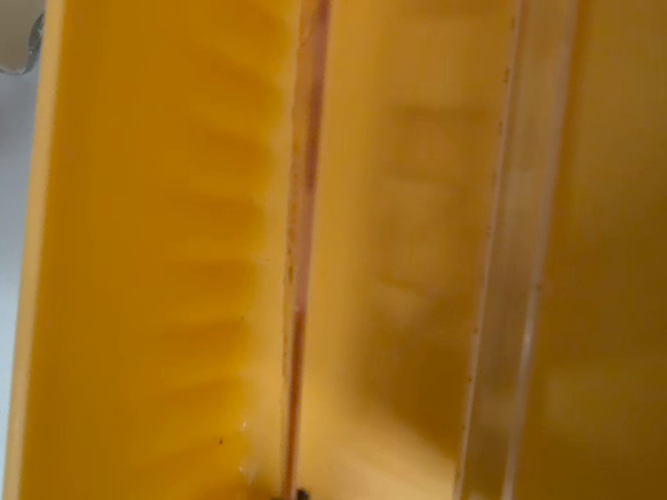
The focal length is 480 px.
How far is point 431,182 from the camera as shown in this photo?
111 mm

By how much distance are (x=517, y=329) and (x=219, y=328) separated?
0.225 feet

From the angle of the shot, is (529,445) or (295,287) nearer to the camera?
(529,445)

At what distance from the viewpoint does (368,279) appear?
0.117 metres

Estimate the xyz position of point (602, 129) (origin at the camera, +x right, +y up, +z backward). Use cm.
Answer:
(4.9, 2.1, -9.6)

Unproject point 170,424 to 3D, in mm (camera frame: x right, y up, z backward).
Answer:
(-39, -38, -109)

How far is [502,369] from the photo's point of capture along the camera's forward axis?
105 millimetres

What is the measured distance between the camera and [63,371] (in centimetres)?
8.5

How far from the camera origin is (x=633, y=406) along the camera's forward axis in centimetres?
9.6

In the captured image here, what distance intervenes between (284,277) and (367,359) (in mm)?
29

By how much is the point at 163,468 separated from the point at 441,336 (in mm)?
70

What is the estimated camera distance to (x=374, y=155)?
0.381 ft

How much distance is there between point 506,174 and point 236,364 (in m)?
0.078

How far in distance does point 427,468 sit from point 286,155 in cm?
7.8

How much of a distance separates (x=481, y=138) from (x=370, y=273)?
0.037 metres

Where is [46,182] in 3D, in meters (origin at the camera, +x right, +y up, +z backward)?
(-0.051, 0.011, -0.079)

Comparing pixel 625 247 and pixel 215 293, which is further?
pixel 215 293

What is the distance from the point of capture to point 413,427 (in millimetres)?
113

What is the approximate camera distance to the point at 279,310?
0.127 metres

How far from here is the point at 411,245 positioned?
0.113 metres

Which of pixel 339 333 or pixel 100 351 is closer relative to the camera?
pixel 100 351
